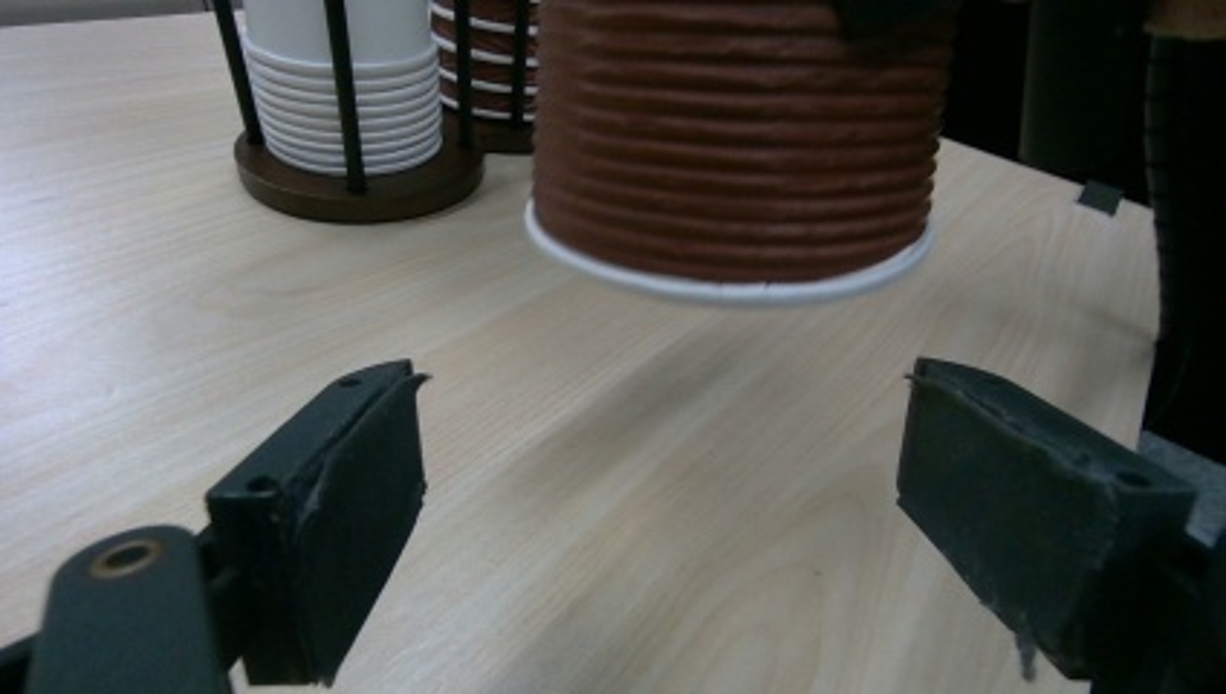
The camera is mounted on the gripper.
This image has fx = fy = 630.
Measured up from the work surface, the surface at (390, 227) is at 0.0 centimetres.
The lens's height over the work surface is 13.5 centimetres.
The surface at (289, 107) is 3.8 centimetres above the work surface.
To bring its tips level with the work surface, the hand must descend 6.1 centimetres.
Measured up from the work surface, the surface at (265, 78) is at 4.6 centimetres.
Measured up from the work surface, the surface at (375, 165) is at 1.9 centimetres.
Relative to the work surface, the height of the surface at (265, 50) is 5.7 centimetres.
